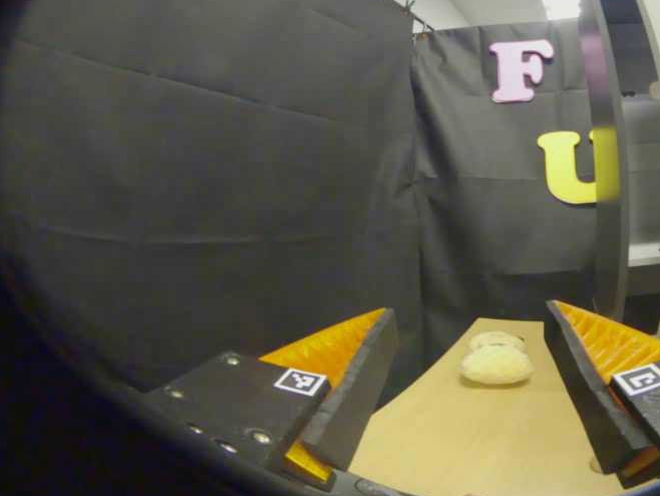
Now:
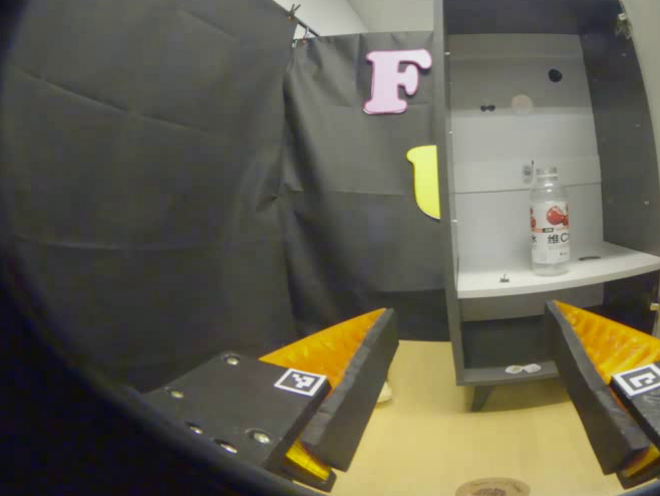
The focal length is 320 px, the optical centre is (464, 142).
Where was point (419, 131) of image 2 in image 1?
[548, 117]
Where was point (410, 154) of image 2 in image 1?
[541, 140]
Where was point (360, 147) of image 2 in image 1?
[491, 134]
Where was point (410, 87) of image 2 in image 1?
[536, 76]
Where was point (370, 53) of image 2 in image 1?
[492, 44]
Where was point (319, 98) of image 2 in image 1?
[447, 89]
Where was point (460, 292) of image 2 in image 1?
[631, 261]
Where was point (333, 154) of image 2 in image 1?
[466, 141]
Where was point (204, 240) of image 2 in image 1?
[341, 226]
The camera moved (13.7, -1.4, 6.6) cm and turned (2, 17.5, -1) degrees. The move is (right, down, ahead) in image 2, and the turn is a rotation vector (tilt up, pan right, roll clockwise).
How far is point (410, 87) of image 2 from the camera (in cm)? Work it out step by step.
In image 1: (536, 76)
Lens distortion: too large to triangulate
Depth ~ 146.3 cm
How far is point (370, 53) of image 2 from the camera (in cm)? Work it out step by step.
In image 1: (492, 44)
Lens distortion: too large to triangulate
Depth ~ 148.9 cm
